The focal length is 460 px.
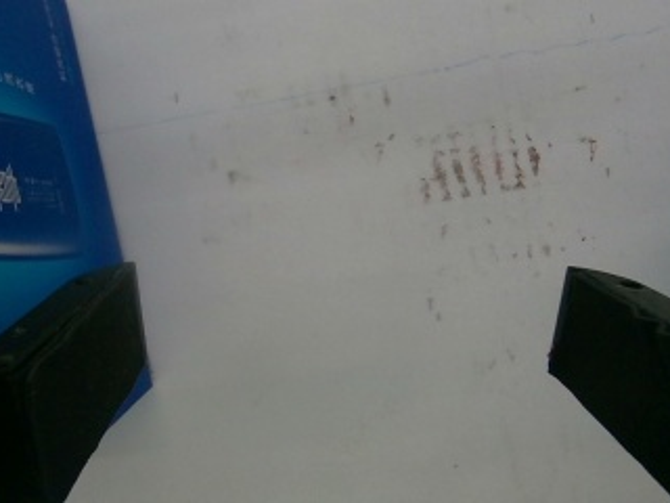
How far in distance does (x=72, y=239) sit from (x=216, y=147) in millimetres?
98

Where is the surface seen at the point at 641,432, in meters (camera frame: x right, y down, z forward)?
(0.050, 0.030, 0.078)

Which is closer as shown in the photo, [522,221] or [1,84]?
[1,84]

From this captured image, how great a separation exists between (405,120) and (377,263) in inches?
3.41

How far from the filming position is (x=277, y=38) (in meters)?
0.267

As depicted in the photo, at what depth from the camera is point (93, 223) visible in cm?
24.6

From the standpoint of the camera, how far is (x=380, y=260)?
28.2 centimetres

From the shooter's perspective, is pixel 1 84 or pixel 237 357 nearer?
pixel 1 84

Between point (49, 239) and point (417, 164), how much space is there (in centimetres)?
20.3

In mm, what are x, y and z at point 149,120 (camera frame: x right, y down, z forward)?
(-113, -80, 269)

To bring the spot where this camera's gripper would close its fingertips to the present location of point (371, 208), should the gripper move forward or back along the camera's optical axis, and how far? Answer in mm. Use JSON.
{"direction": "forward", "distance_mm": 165}

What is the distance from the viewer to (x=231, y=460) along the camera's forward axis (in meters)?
0.293

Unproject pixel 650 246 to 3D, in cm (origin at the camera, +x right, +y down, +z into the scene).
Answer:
(18.8, -0.3, 28.6)

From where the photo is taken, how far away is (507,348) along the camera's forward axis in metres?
0.291

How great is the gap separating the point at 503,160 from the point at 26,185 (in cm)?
25.4

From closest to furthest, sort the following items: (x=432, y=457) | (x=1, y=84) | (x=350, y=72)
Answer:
(x=1, y=84), (x=350, y=72), (x=432, y=457)

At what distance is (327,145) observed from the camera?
0.900 feet

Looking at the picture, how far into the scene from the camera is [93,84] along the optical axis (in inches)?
10.48

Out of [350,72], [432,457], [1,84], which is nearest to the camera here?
[1,84]

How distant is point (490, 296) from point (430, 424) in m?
0.090

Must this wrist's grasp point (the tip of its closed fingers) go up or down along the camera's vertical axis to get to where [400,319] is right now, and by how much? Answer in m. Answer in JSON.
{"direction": "down", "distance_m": 0.035}

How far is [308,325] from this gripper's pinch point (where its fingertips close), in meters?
0.176

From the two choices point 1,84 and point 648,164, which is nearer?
point 1,84

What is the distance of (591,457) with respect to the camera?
0.300m

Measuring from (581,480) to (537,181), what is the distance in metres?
0.193

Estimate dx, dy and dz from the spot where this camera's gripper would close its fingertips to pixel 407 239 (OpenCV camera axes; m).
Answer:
(0.043, -0.015, 0.168)

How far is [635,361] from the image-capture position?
0.257 ft
